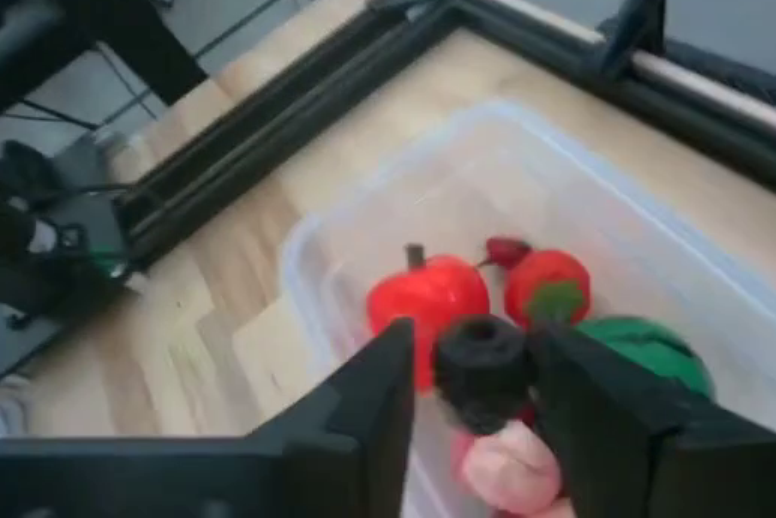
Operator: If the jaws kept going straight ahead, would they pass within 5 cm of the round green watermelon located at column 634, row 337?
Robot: Nope
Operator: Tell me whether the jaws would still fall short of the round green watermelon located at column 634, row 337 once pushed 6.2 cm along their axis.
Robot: Nope
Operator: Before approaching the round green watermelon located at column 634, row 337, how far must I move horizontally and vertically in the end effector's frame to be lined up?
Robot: 59 mm to the right, 30 mm down.
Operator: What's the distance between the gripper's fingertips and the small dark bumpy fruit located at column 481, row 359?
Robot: 7 mm.
